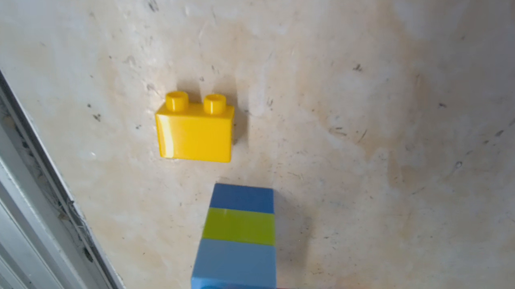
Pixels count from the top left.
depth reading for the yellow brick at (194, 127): 11.4 cm
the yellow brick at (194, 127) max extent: 3.2 cm
